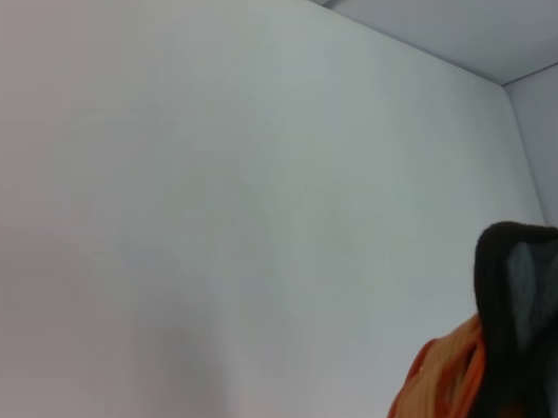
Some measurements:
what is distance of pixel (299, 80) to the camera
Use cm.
Roughly 45.2 centimeters.

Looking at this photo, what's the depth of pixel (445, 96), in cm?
Roughly 62.3 centimeters.

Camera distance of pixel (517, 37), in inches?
Roughly 25.3 inches.

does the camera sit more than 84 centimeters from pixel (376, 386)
No.

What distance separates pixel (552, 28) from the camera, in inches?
Roughly 25.1 inches.

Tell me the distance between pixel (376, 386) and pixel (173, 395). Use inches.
Roughly 6.5 inches.

